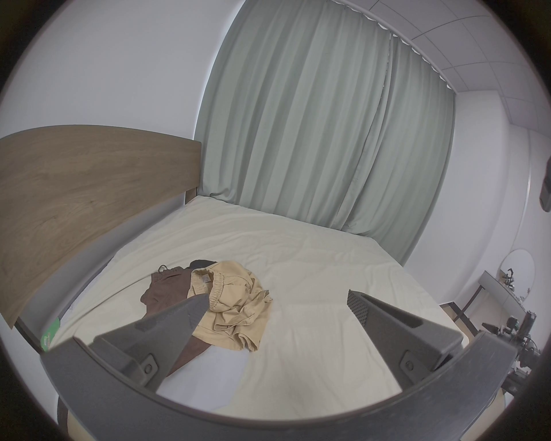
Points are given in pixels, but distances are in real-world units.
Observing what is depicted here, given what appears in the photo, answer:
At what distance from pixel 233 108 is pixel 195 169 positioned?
0.593m

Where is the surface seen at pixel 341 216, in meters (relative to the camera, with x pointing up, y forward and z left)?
(0.043, 1.460, -0.682)

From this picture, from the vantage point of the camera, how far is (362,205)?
4.683 ft

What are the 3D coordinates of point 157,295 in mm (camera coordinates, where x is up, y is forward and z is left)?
(-217, 333, 345)

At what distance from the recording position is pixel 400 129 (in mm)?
1084

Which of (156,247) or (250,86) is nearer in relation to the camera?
(156,247)

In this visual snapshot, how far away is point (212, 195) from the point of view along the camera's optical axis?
127.8 centimetres

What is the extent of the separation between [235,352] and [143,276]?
0.397 metres

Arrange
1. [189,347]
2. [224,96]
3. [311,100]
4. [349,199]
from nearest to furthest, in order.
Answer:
[189,347] → [224,96] → [311,100] → [349,199]

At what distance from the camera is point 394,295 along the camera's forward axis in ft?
2.237

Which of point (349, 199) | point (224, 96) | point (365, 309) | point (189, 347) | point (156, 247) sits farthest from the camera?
point (349, 199)

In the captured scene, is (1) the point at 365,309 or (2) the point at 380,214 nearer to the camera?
(1) the point at 365,309

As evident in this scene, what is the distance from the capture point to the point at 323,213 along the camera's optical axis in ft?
4.897

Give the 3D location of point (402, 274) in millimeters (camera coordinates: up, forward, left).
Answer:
(-444, 954, -1049)

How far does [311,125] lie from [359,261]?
1.158 metres

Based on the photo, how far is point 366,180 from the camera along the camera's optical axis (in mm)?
1350

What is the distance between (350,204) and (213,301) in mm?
1439

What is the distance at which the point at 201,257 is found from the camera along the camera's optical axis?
60.6 cm

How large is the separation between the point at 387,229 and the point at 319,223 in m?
0.913

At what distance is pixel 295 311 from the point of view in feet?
1.626

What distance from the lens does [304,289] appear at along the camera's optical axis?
1.997ft

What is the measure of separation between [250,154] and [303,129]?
51.0 centimetres

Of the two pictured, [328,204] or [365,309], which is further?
[328,204]
